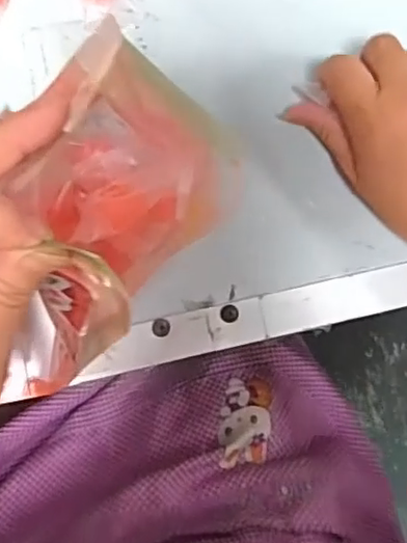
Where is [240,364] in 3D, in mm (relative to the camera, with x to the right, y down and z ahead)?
(25, 63, 445)

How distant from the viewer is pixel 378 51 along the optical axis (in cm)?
33.5

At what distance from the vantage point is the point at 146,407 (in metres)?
0.446

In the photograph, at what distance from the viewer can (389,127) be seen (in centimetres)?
32.3

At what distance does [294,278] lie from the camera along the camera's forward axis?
1.223ft

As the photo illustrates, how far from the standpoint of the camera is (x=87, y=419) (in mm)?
452

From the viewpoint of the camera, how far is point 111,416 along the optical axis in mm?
449

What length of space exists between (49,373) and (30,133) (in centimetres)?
17.0

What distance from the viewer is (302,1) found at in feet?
1.274

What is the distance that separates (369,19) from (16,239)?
0.287 metres

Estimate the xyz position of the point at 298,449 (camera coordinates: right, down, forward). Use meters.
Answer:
(0.062, 0.115, 0.430)

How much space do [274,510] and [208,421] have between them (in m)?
0.067

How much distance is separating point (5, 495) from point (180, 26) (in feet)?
1.036

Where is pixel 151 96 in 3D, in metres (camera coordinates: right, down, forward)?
(-0.020, -0.067, 0.240)

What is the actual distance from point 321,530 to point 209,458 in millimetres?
77

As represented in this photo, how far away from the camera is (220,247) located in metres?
0.370

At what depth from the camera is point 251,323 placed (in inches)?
14.41
